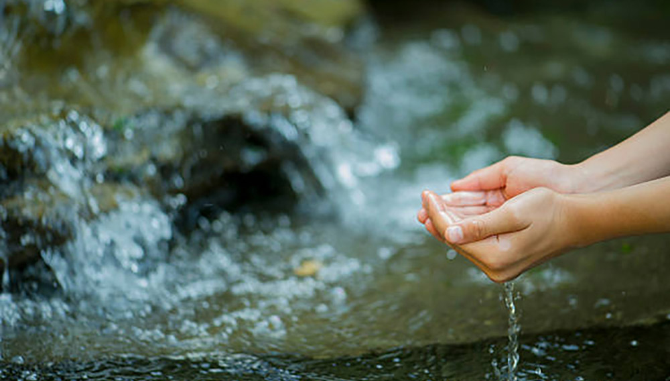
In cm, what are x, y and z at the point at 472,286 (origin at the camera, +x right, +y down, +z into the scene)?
(60, 42, 288)

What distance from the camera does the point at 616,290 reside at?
8.93 ft

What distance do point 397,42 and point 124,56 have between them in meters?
3.06

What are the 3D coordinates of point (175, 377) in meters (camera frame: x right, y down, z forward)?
(-0.53, 0.62, 2.21)

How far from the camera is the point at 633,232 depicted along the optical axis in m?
2.02

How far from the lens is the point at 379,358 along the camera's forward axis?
7.67 feet

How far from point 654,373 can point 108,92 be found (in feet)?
9.76

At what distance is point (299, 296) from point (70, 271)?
39.8 inches

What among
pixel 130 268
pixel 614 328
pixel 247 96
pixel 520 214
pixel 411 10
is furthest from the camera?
pixel 411 10

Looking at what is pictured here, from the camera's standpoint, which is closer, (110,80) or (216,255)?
(216,255)

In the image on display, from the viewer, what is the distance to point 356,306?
2760 mm

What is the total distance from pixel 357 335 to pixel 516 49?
4661 millimetres

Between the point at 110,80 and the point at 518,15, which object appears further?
the point at 518,15

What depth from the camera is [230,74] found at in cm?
420

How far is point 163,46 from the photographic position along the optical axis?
4297 mm

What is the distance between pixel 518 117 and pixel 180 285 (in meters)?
2.91

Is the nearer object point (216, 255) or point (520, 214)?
point (520, 214)

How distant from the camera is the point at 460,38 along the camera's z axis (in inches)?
263

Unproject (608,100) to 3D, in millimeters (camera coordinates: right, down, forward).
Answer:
(2110, -689, 5094)

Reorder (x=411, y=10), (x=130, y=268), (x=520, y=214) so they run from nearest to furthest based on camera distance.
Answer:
(x=520, y=214)
(x=130, y=268)
(x=411, y=10)

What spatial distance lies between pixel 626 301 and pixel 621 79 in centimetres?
351

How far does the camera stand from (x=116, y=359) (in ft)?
7.54

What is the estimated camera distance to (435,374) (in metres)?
2.23
